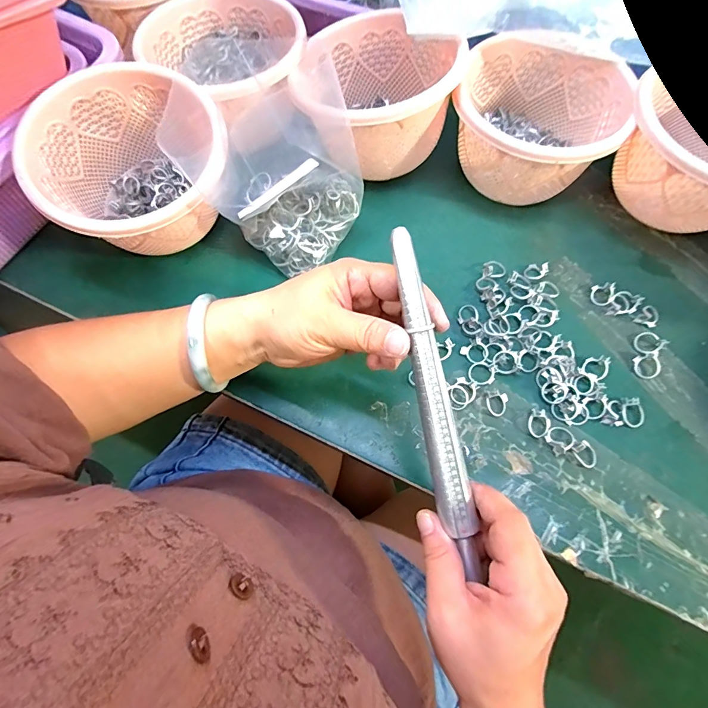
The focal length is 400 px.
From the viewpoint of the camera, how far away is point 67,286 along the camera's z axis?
0.36 meters

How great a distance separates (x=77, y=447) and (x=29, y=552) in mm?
131

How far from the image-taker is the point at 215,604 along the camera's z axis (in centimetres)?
17.5

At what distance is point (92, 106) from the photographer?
33.1cm

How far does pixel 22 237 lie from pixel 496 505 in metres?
0.46

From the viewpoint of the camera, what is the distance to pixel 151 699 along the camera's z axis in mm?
138

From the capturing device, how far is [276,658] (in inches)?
6.88

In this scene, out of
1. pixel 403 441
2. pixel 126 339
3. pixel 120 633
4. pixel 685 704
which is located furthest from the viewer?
pixel 685 704

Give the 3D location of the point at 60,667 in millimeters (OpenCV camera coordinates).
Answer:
(-95, 102, 128)

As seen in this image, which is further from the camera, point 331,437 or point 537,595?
point 331,437

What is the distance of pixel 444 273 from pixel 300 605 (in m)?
0.28

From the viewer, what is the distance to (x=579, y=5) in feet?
1.05

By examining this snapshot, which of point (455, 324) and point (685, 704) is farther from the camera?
point (685, 704)

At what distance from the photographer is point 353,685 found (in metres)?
0.18

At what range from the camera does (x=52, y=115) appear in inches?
12.33

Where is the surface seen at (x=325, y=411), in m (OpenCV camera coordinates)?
(-0.023, 0.046, 0.316)

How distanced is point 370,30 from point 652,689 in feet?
4.09

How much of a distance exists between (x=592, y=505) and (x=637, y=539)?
0.04 metres

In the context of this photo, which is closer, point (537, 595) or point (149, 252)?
point (537, 595)

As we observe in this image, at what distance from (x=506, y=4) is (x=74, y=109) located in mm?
357

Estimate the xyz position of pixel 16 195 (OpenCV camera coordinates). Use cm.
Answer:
(-27.9, -13.2, 32.7)

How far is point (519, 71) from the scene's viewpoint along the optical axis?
38.0cm

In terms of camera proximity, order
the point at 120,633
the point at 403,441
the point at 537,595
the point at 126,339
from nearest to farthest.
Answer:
the point at 120,633 < the point at 537,595 < the point at 126,339 < the point at 403,441
